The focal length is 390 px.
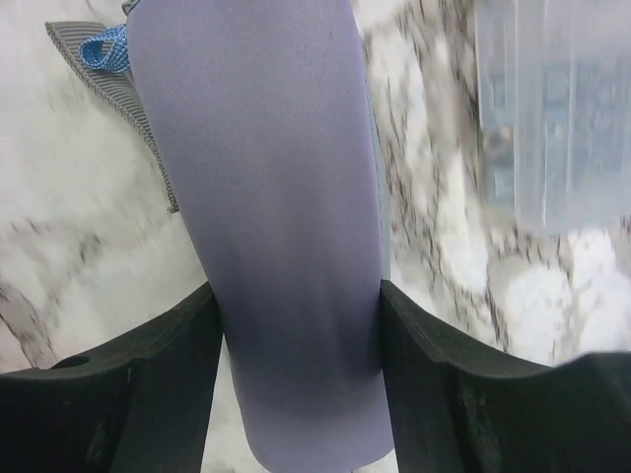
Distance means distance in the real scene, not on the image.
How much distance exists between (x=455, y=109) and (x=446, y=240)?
0.063m

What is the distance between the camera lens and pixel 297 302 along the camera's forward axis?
0.391 feet

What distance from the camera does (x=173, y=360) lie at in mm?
87

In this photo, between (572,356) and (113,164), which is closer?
(113,164)

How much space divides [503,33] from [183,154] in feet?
0.388

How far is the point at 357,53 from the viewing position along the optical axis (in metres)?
0.107

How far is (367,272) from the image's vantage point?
0.404 ft

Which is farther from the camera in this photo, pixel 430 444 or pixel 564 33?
pixel 564 33

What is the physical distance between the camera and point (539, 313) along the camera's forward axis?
22.0cm

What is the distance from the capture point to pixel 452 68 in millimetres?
170

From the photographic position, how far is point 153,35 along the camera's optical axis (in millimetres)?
101

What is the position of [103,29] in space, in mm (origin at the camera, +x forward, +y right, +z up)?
(132, -74, 72)

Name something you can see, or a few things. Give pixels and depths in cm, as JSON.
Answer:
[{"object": "umbrella", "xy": [281, 197], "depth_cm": 10.9}]

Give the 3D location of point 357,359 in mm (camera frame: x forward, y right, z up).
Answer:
(128, 13, -40)

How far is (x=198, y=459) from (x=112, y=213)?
4.01 inches

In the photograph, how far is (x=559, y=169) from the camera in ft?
0.530

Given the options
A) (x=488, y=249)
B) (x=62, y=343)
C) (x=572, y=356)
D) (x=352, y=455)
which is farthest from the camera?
(x=572, y=356)

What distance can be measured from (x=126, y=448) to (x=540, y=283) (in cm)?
21.6
